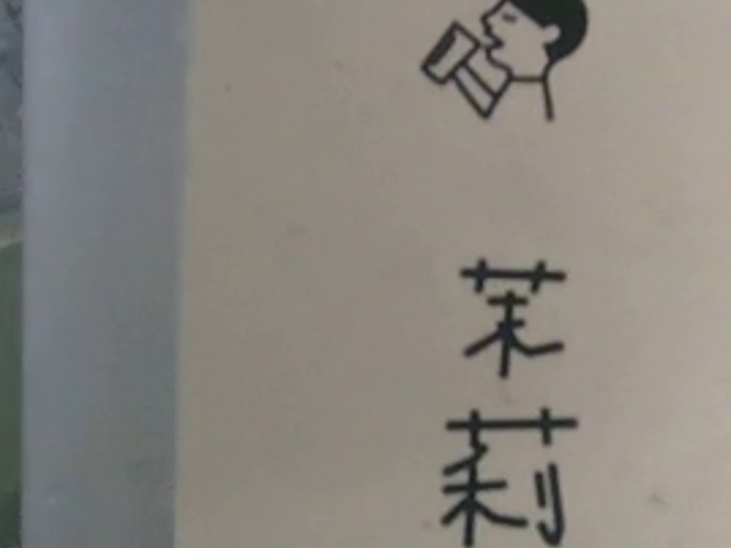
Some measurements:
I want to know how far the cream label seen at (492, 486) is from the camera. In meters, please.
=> 0.05 meters.
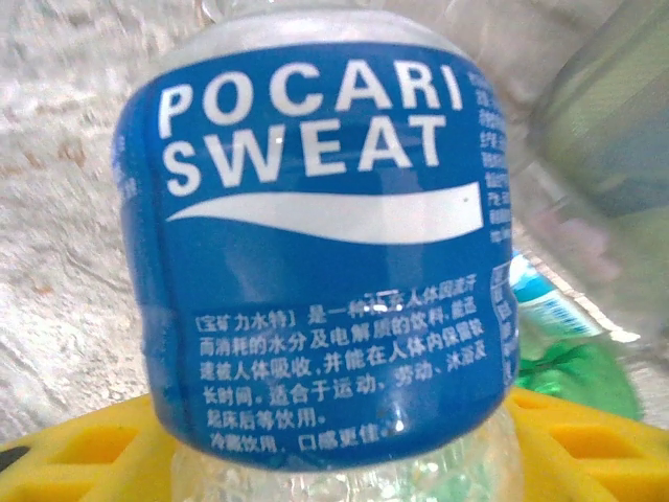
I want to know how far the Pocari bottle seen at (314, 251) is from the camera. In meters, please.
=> 0.05 meters.
